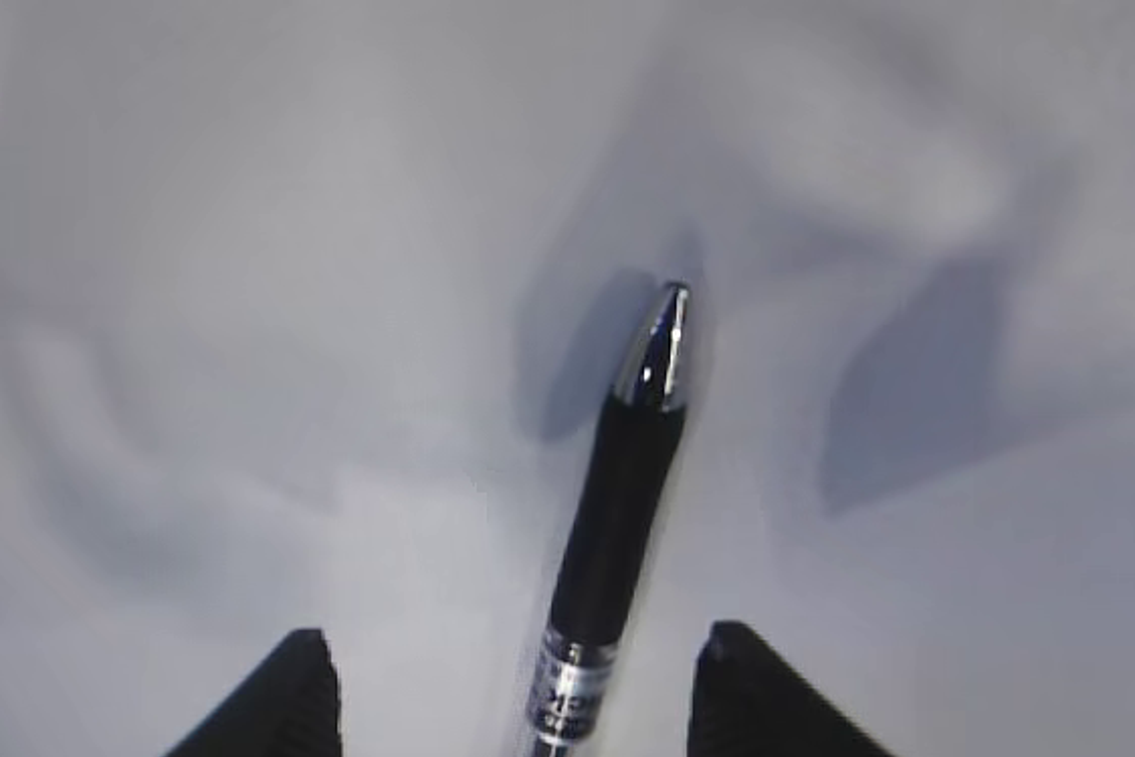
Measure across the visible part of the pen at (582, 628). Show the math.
Actual size ~ 1.1 cm
Edges: (548, 619), (620, 638)
Size in pixels = sqrt((620 - 548)**2 + (638 - 619)**2) = 74 px
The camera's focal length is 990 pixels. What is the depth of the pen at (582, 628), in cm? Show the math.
Depth = focal length * actual size / size in pixels = 990 * 1.1 / 74 = 14.7 cm
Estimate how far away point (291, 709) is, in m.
0.094
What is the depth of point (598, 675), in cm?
14.8
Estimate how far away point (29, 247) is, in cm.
15.4
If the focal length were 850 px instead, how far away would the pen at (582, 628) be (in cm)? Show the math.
Depth = focal length * actual size / size in pixels = 850 * 1.1 / 74 = 12.6 cm
